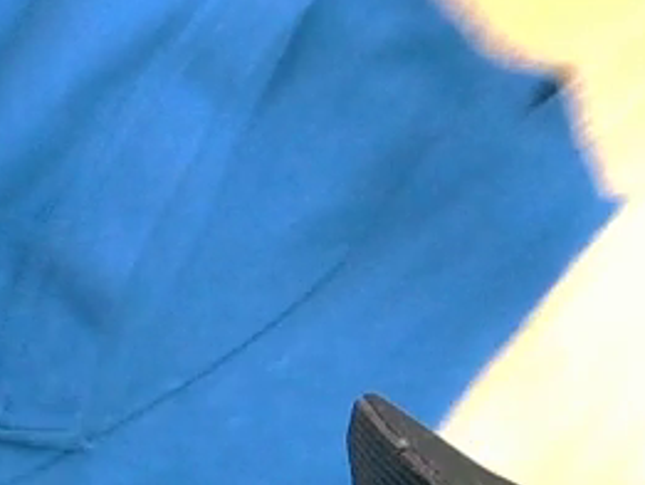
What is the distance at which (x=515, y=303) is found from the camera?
319mm

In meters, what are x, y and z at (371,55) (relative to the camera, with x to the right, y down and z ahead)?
(0.014, -0.055, 0.299)

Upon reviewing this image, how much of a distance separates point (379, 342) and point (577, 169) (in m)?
0.105

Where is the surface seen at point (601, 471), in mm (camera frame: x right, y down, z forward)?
(91, 76, 336)

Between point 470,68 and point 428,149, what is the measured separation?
35 millimetres

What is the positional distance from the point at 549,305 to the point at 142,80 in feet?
0.523

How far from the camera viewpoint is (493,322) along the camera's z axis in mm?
314

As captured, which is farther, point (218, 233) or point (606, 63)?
point (606, 63)

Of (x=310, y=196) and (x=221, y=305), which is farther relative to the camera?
(x=310, y=196)

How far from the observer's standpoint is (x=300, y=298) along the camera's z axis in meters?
0.270

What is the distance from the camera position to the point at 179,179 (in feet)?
0.819

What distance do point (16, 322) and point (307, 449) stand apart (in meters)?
0.088

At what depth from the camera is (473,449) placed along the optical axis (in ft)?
1.002

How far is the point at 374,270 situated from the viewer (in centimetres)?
28.7

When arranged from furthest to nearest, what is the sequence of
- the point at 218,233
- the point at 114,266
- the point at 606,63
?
the point at 606,63 > the point at 218,233 > the point at 114,266

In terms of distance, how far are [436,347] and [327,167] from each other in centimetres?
6.4

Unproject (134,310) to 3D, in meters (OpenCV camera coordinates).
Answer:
(-0.048, 0.017, 0.241)

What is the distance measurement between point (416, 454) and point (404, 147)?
7.52 inches

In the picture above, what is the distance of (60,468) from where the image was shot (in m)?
0.223

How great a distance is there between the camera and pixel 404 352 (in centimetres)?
29.0

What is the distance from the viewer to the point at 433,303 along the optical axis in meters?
0.299

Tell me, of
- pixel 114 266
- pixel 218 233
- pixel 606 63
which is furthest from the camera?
pixel 606 63

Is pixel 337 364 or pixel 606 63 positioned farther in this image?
pixel 606 63
